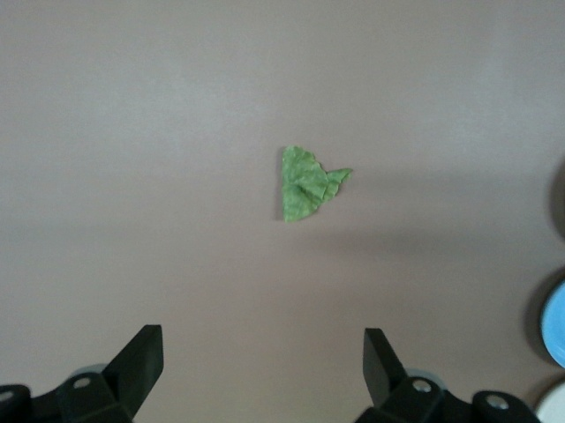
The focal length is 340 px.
What's the along-axis gap between the gripper tips and the lettuce? [centimetres]
Answer:
35.7
I'm aiming for the lettuce: left or right from here?
Answer:
right
In the gripper's own coordinates, how far up or down is the lettuce from its approach axis? [centimetres] Positive means up.
Answer:
+8.0
